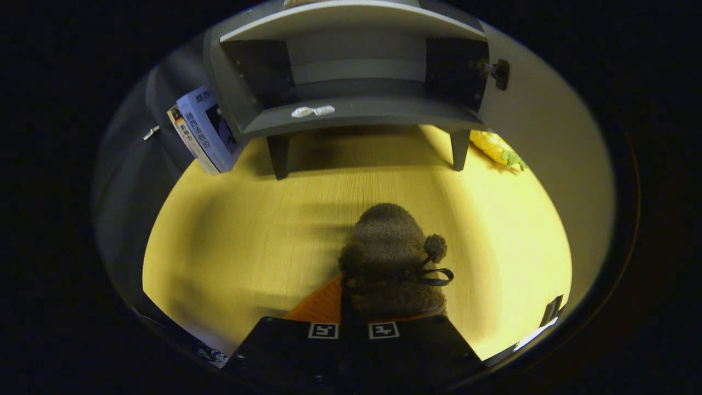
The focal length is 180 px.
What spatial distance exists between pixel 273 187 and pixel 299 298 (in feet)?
0.735

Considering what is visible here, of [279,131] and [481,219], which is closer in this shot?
[279,131]

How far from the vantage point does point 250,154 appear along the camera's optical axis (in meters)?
0.388

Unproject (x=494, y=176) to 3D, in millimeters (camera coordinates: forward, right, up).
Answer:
(302, 301, 71)

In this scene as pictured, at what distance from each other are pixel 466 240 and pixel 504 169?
0.262 m

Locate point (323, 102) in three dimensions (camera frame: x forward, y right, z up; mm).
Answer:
(236, -51, 184)

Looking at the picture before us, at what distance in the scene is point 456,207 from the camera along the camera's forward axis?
0.263 meters

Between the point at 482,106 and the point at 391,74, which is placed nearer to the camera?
the point at 482,106

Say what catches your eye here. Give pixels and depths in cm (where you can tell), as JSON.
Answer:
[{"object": "yellow wood-grain counter", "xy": [236, 236], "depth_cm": 24.9}, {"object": "blue printed booklet", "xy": [205, 126]}, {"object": "dark lace bow", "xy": [411, 278]}]

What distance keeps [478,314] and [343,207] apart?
0.279 meters

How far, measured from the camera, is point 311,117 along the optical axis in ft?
0.648

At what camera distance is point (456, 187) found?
0.288 metres

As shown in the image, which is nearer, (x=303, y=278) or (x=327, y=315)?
(x=327, y=315)

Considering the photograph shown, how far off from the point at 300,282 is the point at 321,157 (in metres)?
0.271

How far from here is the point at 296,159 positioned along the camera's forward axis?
0.354m

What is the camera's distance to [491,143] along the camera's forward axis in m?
0.277

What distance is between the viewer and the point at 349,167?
0.329m

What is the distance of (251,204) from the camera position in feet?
0.943
